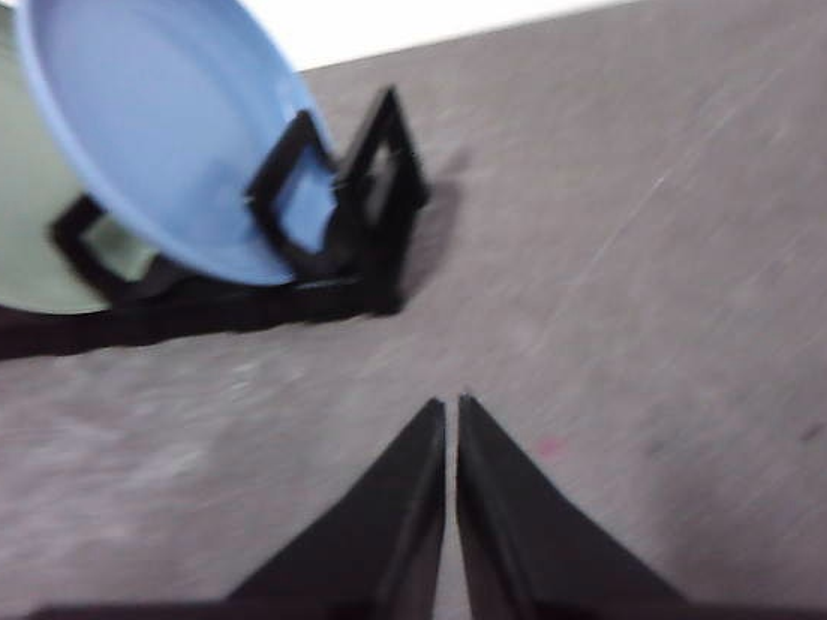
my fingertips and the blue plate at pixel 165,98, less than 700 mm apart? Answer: Yes.
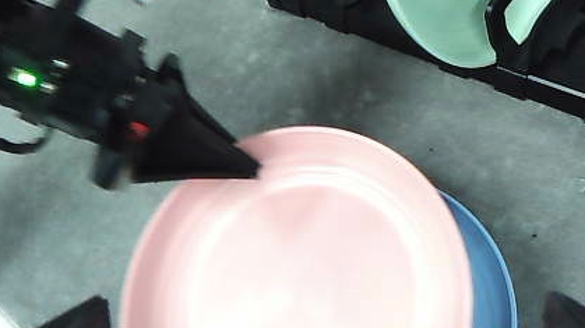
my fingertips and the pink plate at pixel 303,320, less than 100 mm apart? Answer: No.
